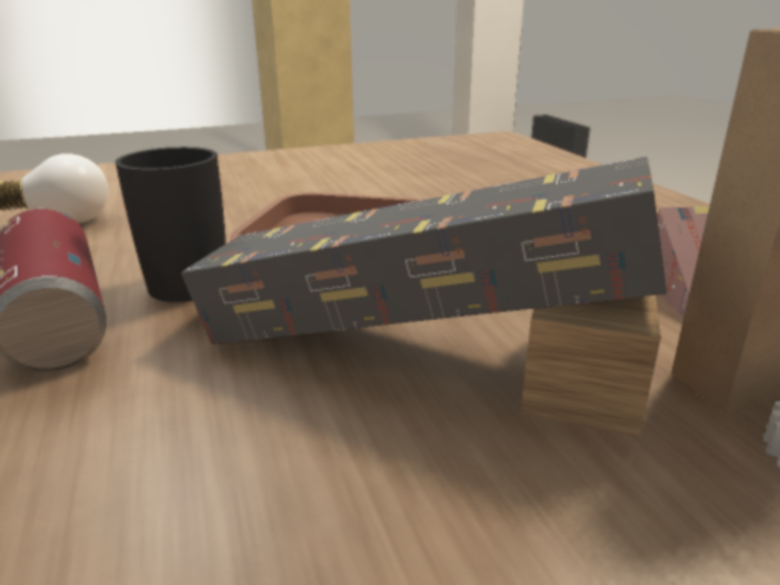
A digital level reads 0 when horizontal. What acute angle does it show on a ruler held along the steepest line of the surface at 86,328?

Around 90 deg

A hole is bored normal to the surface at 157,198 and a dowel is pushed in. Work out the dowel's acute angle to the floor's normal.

Around 89 deg

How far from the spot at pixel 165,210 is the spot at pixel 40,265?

Around 76 mm

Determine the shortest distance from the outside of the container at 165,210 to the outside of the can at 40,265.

Around 26 mm

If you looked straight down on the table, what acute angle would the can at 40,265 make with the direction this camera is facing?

Around 28 deg

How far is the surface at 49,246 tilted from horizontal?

Around 15 deg

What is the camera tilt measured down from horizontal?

Around 26 deg

